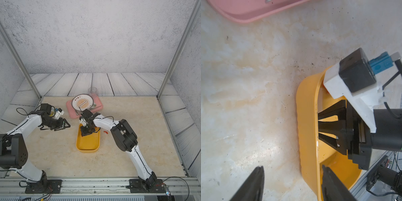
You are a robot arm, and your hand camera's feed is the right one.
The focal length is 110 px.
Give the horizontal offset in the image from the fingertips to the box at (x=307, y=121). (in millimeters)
About 31 mm to the right, I think.
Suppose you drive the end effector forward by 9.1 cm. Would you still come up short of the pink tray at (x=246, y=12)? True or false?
True
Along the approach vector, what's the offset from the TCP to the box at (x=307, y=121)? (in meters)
0.083 m more.
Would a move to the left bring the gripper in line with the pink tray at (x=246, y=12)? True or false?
True
